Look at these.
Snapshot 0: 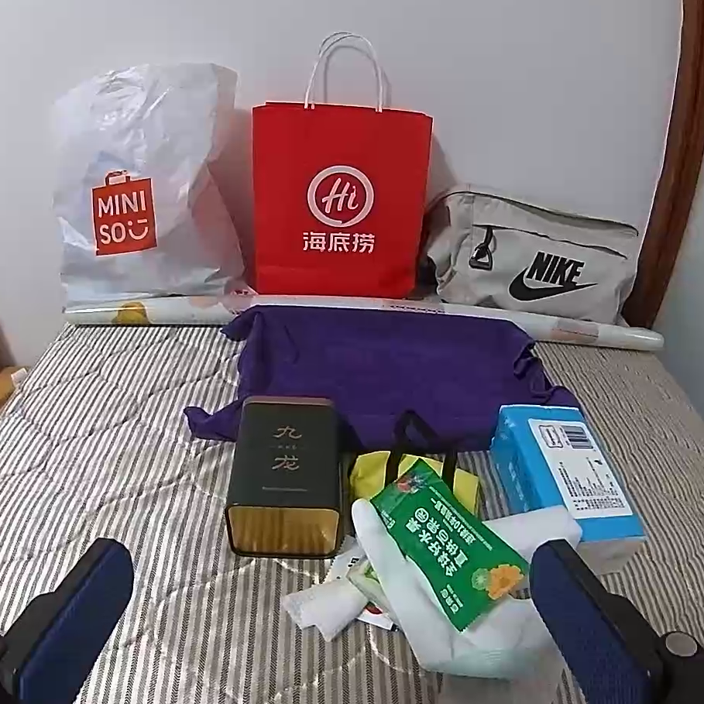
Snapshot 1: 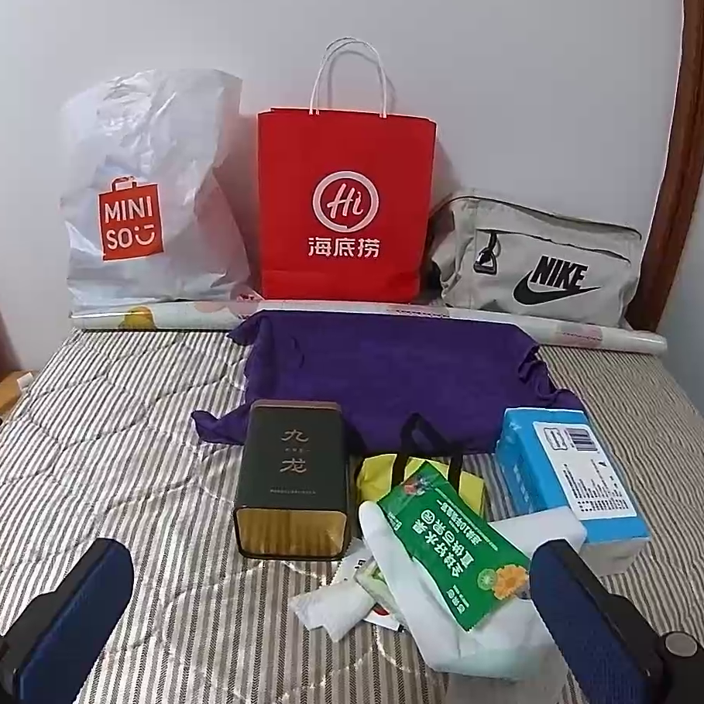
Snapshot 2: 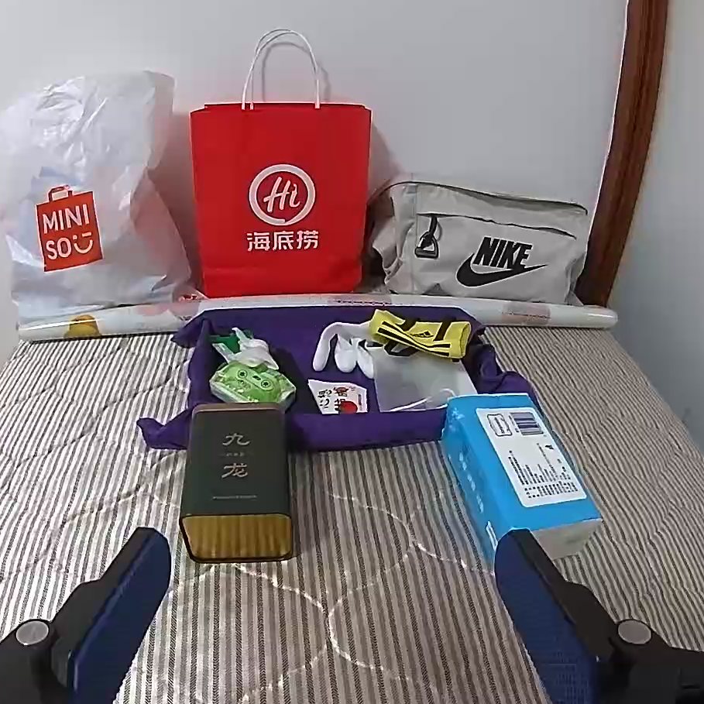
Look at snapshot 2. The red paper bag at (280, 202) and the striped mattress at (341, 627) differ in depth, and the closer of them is the striped mattress.
